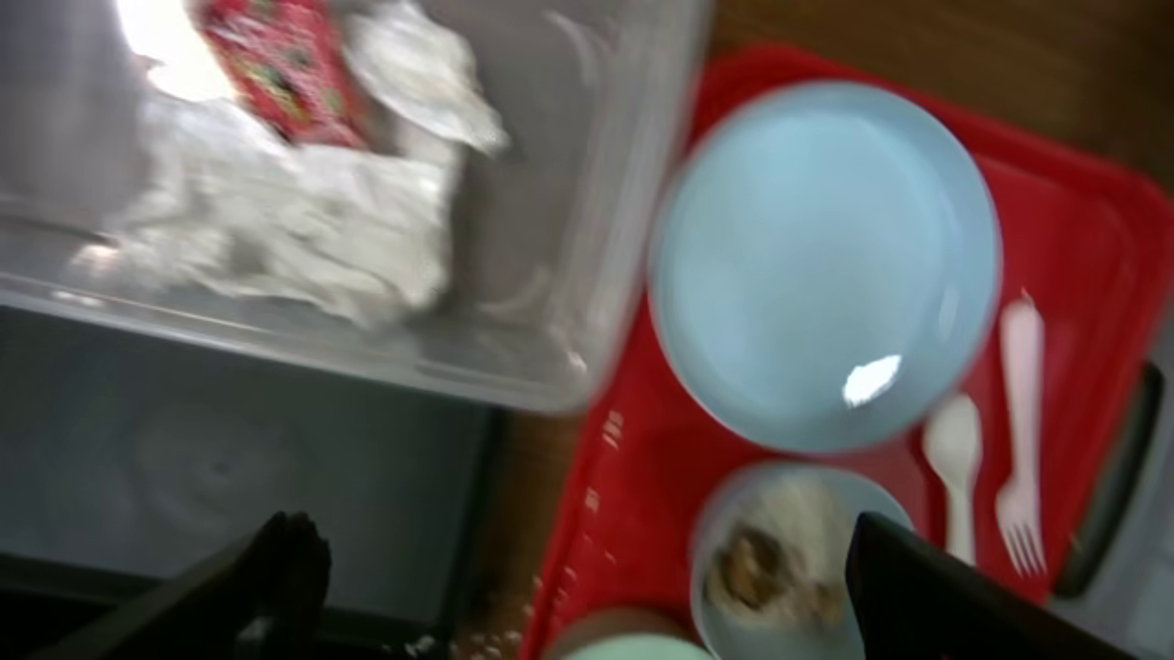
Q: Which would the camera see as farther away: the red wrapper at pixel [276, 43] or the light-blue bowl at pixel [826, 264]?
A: The light-blue bowl.
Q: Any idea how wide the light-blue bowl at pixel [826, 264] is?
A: About 18.5 centimeters.
